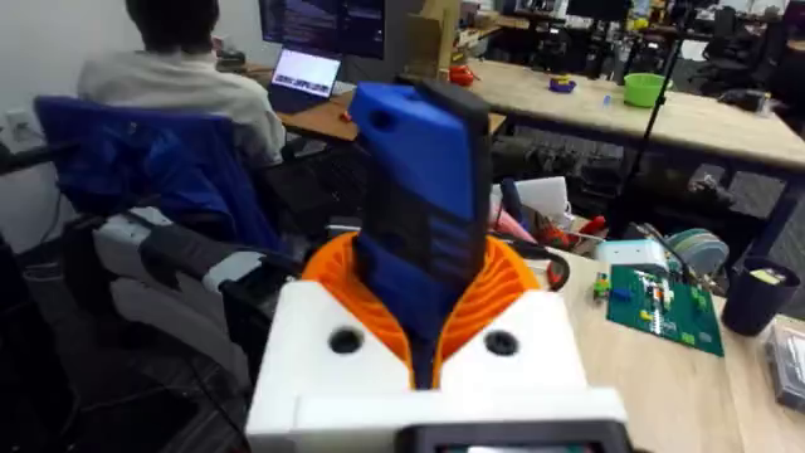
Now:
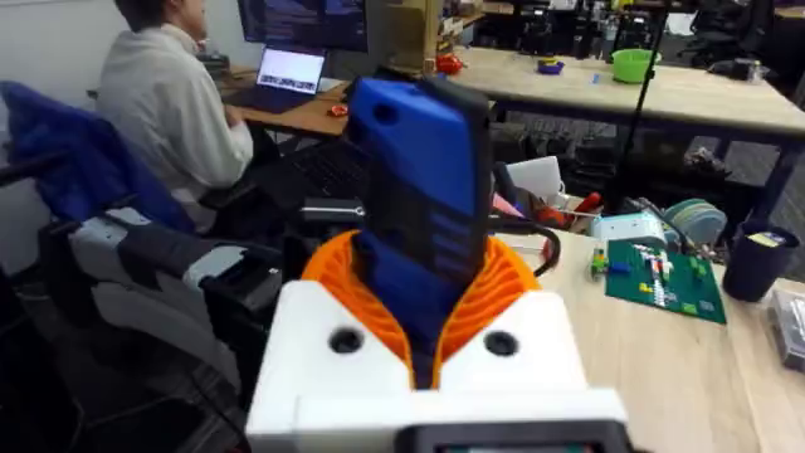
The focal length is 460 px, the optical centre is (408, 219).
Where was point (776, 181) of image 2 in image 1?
[779, 214]
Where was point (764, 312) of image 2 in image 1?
[761, 347]
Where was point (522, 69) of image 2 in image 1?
[534, 86]
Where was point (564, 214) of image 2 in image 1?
[568, 235]
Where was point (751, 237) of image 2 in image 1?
[753, 272]
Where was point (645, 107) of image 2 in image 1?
[654, 132]
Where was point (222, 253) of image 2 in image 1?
[240, 258]
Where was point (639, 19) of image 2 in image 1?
[653, 44]
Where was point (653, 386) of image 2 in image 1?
[648, 413]
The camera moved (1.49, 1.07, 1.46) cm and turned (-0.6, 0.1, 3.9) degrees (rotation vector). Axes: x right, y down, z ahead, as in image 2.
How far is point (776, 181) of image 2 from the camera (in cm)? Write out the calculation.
Same point in image 1: (779, 214)
Lens distortion: small
With the camera's turn undone = (779, 214) rotated by (0.6, -0.1, -3.9) degrees = (776, 184)
Parallax in y = 184 − 181 = 3 px, too small to triangulate
Depth by eye ≈ 172.2 cm
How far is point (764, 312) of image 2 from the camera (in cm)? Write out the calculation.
Same point in image 1: (761, 347)
Lens distortion: small
With the camera's turn undone = (761, 347) rotated by (0.6, -0.1, -3.9) degrees = (767, 318)
Parallax in y = 318 − 312 = 6 px, too small to triangulate
Depth by eye ≈ 65.1 cm
